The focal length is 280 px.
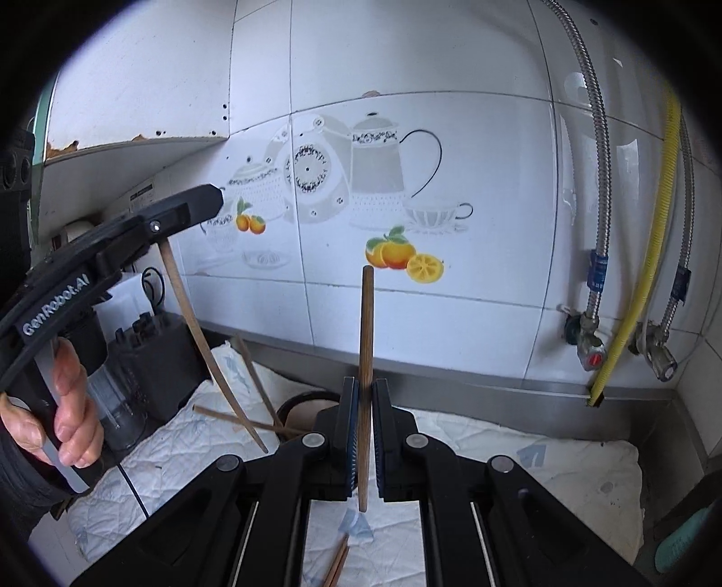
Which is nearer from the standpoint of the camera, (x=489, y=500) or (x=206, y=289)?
(x=489, y=500)

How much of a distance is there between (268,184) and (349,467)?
390mm

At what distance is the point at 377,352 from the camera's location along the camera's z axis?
0.411m

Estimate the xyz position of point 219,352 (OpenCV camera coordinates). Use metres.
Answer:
(-0.280, 0.080, 0.485)

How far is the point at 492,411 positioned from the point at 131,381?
62.8 centimetres

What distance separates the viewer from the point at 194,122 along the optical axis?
273 mm

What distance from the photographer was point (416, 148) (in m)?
0.271

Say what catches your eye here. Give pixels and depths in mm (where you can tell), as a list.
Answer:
- dark appliance (153, 356): 393 mm
- white cloth (519, 456)
- upright wooden stick (365, 343)
- holder (300, 408): 339 mm
- yellow hose (650, 253)

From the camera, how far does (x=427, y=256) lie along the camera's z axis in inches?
12.71

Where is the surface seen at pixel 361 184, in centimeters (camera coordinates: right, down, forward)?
(-0.1, -15.5, 31.3)

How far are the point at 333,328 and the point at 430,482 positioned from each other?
36.8 cm

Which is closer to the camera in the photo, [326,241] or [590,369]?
[590,369]

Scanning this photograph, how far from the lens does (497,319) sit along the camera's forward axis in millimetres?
320

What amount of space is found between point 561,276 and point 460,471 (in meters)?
0.303

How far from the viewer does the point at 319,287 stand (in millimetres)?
400

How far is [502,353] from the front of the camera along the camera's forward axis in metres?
0.335

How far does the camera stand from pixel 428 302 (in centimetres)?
34.7

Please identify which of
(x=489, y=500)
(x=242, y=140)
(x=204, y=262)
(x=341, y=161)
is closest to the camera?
(x=489, y=500)
